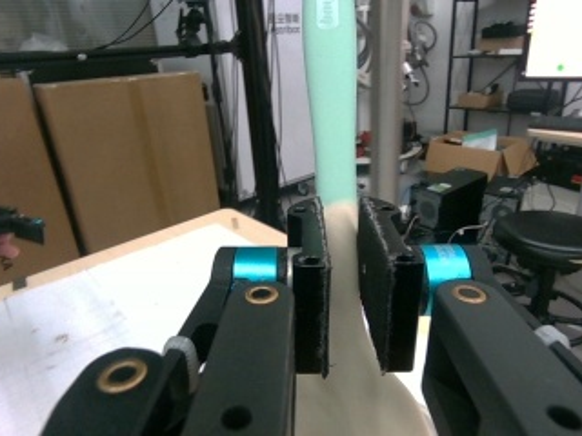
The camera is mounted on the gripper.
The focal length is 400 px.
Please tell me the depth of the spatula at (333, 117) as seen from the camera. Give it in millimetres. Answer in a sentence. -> The spatula at (333, 117) has a depth from the camera of 101 millimetres.
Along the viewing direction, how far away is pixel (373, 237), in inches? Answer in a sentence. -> The estimated depth of pixel (373, 237) from the camera is 3.4 inches.
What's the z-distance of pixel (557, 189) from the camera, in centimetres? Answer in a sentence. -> The estimated depth of pixel (557, 189) from the camera is 259.2 centimetres.
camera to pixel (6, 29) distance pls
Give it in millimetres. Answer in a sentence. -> The camera sees pixel (6, 29) at a depth of 2682 millimetres.
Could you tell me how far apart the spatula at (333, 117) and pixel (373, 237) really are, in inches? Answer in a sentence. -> The estimated distance from pixel (373, 237) to the spatula at (333, 117) is 1.4 inches.
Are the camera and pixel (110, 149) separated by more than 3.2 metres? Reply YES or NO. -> NO
